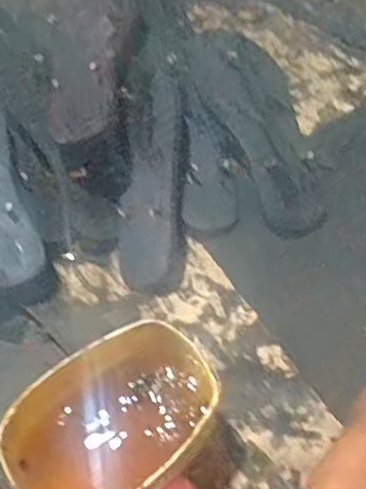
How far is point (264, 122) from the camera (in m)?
0.728
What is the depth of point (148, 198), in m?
0.688
